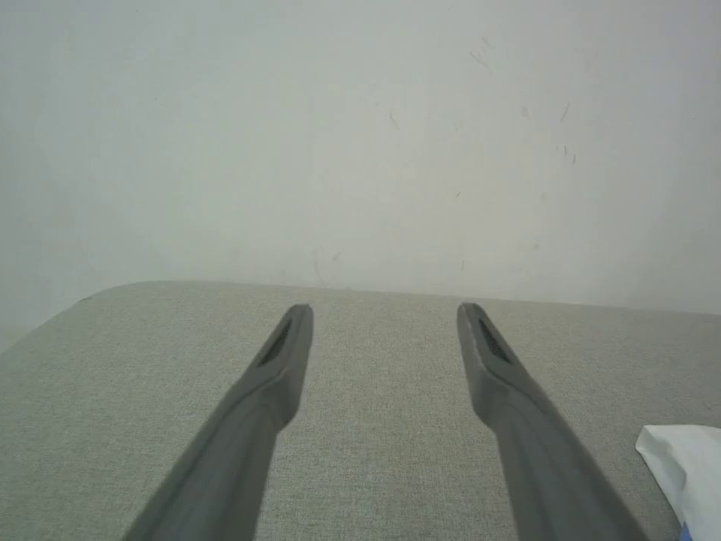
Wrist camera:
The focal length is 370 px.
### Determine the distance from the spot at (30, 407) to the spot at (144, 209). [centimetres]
about 42.3 centimetres

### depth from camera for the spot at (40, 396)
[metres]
about 0.335 metres

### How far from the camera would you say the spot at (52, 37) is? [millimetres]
about 551 millimetres

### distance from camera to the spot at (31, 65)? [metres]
about 0.572 metres

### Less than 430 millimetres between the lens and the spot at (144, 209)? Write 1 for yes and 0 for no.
0

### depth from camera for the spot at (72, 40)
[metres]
about 0.551 metres

